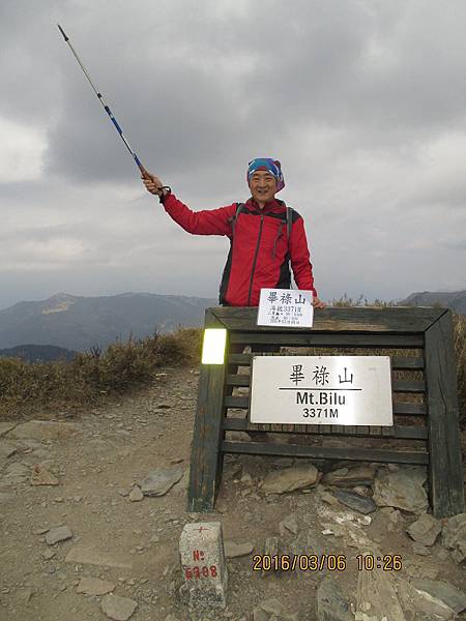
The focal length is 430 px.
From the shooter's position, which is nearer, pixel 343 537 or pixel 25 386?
pixel 343 537

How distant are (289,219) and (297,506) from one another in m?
2.74

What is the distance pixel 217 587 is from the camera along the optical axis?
2.69 meters

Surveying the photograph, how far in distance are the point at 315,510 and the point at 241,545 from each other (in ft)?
2.36

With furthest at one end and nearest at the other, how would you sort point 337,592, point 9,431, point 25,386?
point 25,386 → point 9,431 → point 337,592

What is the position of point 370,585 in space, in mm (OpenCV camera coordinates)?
(863, 1729, 2729)

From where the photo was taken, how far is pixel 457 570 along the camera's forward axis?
298 centimetres

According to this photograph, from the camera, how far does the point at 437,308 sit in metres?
3.83

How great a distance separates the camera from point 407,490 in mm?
3635

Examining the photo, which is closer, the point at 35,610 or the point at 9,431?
the point at 35,610

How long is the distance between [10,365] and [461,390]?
644cm

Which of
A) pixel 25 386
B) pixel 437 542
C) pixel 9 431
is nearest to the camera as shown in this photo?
pixel 437 542

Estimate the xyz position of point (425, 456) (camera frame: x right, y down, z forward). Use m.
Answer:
(1.61, 1.23, 3.64)

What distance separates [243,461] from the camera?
4340 millimetres

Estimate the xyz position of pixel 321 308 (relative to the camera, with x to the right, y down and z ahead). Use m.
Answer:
(0.83, -0.01, 4.04)

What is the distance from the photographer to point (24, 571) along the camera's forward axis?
3139 millimetres

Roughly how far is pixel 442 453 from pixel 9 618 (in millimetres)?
3320

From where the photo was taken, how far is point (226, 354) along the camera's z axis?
4.16 m

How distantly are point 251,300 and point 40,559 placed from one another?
2803 mm

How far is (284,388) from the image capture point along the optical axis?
3941mm

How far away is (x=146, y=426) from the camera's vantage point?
19.2 ft

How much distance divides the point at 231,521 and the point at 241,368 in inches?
178

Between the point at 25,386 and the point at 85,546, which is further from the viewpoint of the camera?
the point at 25,386
